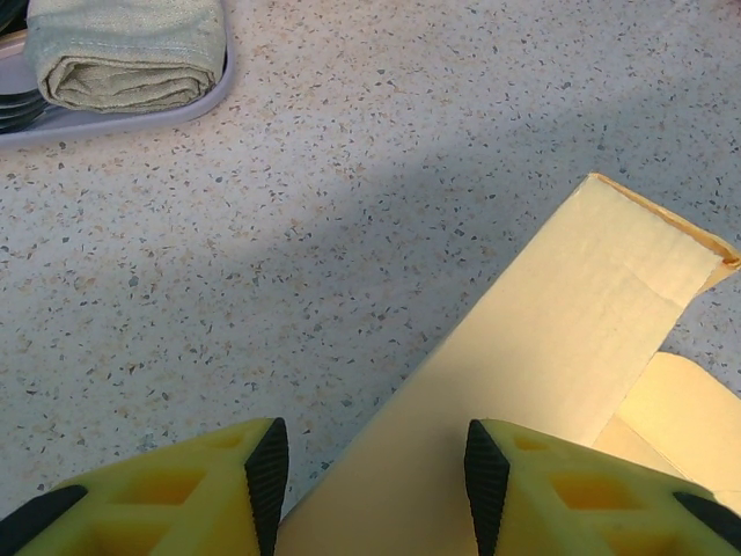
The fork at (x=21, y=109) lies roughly 235 mm from the fingertips.
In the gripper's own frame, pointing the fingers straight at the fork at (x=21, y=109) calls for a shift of 171 mm to the left and 47 mm up.
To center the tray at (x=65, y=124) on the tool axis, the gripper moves 148 mm to the left and 42 mm up.
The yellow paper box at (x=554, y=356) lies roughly 45 mm from the fingertips.
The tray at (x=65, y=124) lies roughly 214 mm from the fingertips.
